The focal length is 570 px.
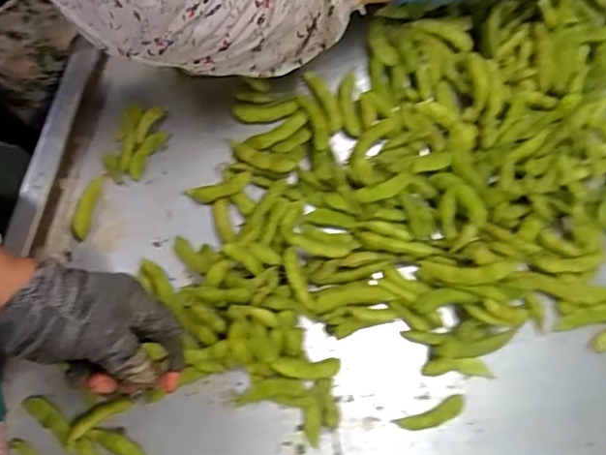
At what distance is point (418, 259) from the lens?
44.8 centimetres

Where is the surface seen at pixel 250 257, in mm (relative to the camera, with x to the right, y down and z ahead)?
(-40, 22, 429)

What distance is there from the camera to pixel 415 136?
18.74 inches

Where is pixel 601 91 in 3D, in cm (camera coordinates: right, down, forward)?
(24.8, -11.5, 51.5)

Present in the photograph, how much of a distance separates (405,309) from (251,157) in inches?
6.63

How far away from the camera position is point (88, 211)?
443 millimetres

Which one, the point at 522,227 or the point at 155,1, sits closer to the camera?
the point at 155,1

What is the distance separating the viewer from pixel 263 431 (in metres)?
0.419

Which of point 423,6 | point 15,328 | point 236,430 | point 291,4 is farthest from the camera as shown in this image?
point 423,6

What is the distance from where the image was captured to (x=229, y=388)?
42.2 centimetres

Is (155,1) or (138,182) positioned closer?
(155,1)

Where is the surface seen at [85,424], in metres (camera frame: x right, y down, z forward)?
(-0.156, 0.141, 0.393)

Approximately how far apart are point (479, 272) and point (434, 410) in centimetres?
10.7

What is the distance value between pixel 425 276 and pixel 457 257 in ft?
0.091

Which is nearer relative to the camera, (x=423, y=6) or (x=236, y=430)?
(x=236, y=430)

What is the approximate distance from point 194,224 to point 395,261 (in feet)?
0.529

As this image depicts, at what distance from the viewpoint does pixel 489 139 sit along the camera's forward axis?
0.486 meters

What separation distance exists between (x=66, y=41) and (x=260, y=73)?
0.179 metres

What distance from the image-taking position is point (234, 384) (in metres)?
0.423

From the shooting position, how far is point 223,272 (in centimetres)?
41.6

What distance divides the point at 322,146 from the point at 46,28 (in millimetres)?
246

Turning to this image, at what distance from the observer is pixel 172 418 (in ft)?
1.350

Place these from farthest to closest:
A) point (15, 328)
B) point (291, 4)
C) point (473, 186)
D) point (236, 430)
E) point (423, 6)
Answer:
point (423, 6) > point (473, 186) > point (236, 430) > point (291, 4) > point (15, 328)
